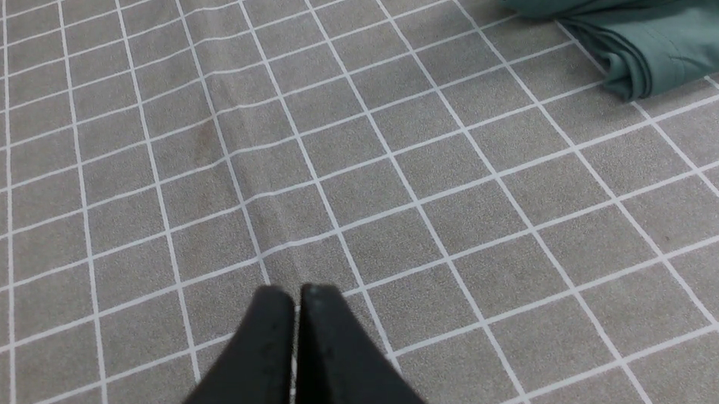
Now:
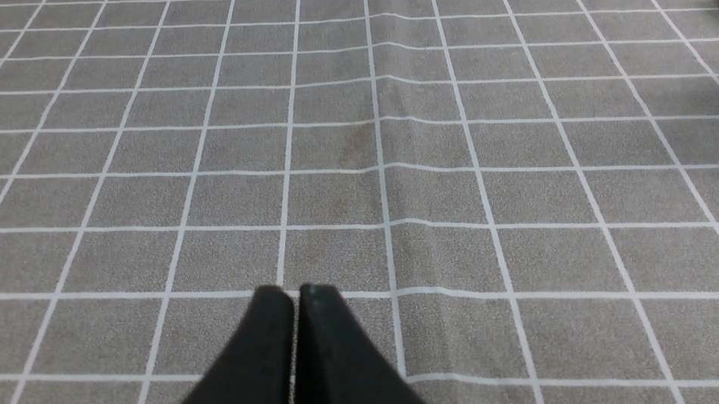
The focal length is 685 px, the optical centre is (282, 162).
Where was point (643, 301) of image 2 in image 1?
[424, 207]
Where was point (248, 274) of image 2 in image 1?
[152, 278]
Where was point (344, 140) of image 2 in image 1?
[194, 141]
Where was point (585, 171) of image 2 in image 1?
[372, 113]
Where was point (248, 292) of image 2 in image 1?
[155, 292]
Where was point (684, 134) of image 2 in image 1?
[437, 59]
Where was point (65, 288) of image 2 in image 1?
[17, 337]
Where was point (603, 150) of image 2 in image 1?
[382, 91]
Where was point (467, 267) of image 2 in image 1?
[305, 220]
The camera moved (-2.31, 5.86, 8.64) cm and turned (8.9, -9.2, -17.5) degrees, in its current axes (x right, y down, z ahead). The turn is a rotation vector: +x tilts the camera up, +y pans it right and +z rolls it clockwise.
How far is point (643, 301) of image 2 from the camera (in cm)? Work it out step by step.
In image 1: (424, 207)
Lens distortion: small
With the camera's turn undone = (424, 207) rotated by (-8.9, 9.2, 17.5) degrees = (509, 381)
Parallax in x = 509 − 643 = -134 px
Pixels from centre = 509 − 282 = 227 px
Depth = (focal length × move right − pixels from centre × move ahead) ÷ parallax = (685 × (-2.31) − 227 × 8.64) ÷ (-134) = (-1582.35 − 1961.28) ÷ (-134) = -3543.63 ÷ (-134) = 26.4 cm
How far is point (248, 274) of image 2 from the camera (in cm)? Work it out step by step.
In image 1: (152, 278)
Lens distortion: small
With the camera's turn undone = (152, 278) rotated by (-8.9, 9.2, 17.5) degrees = (214, 357)
Parallax in y = 357 − 274 = 83 px
Pixels from centre = 357 − 162 = 195 px
Depth = (focal length × move down − pixels from centre × move ahead) ÷ parallax = (685 × 5.86 − 195 × 8.64) ÷ 83 = (4014.1 − 1684.8) ÷ 83 = 2329.3 ÷ 83 = 28.1 cm
